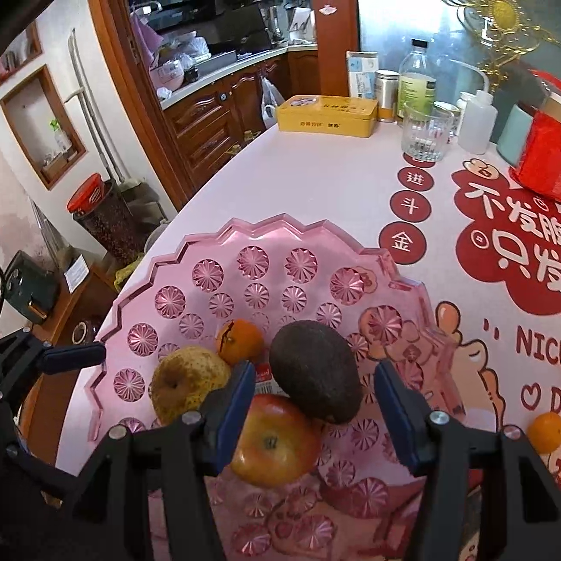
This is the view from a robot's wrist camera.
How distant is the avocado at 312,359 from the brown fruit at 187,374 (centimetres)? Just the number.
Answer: 8.5
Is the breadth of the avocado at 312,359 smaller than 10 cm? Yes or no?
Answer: yes
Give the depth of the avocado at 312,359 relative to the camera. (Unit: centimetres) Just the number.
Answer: 16.0
